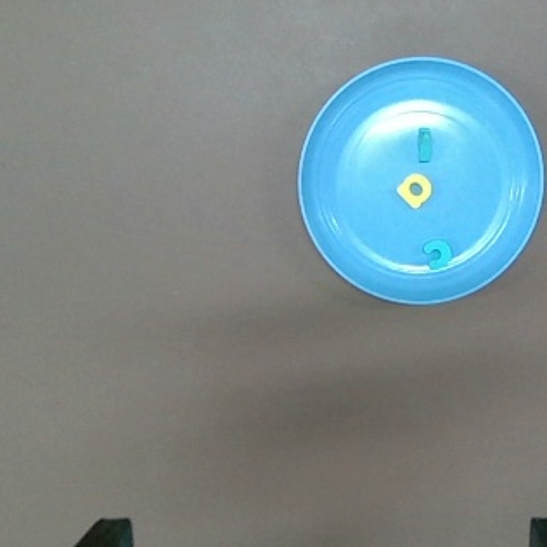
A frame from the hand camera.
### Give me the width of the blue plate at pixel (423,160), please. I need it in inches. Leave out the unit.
7.7

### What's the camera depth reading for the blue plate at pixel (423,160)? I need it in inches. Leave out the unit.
21.6

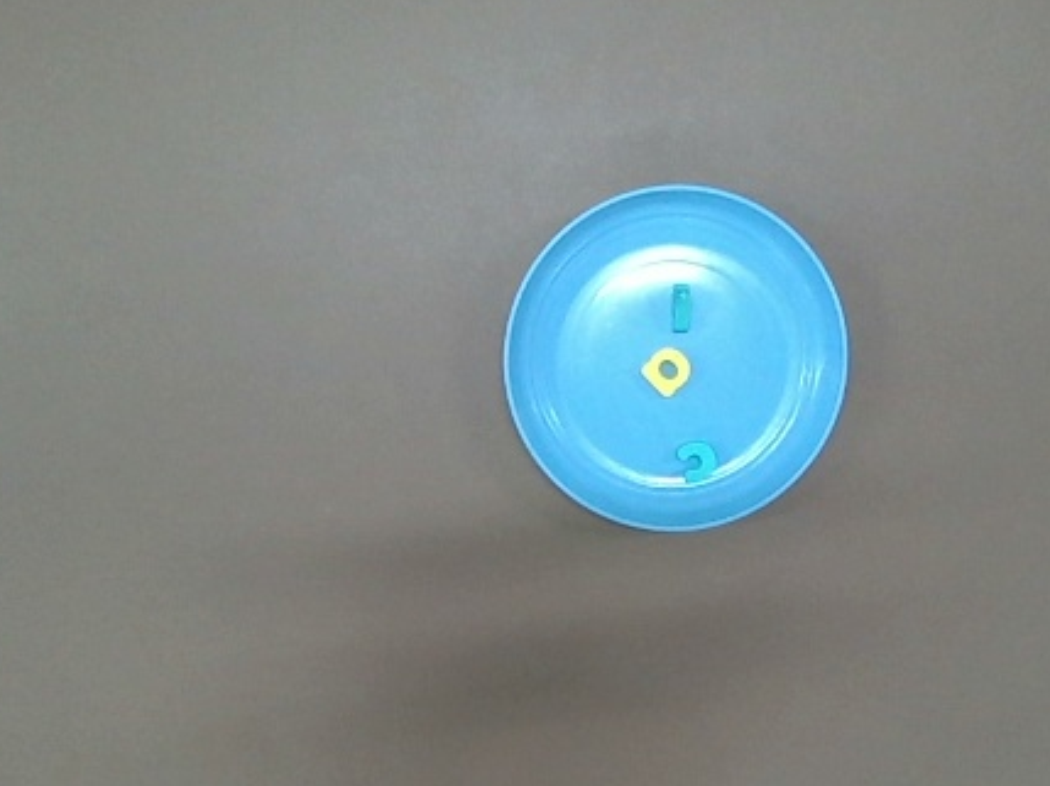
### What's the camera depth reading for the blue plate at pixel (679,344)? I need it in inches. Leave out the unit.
21.9

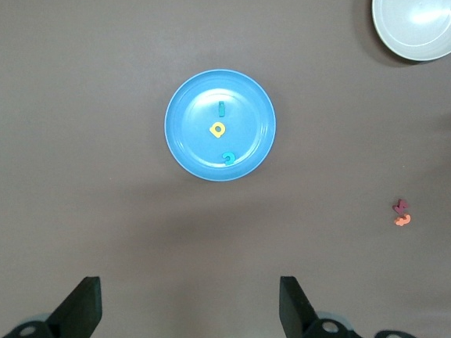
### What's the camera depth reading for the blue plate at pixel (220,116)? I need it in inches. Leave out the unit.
21.5

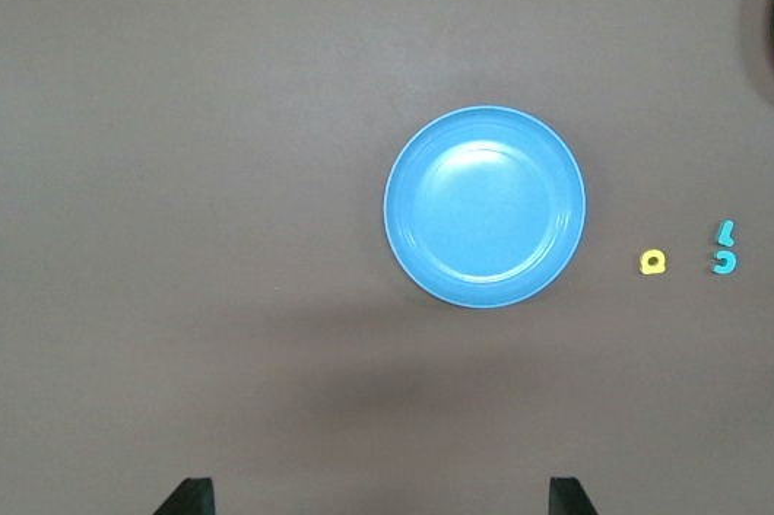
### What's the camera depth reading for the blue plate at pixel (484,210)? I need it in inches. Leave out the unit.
22.4

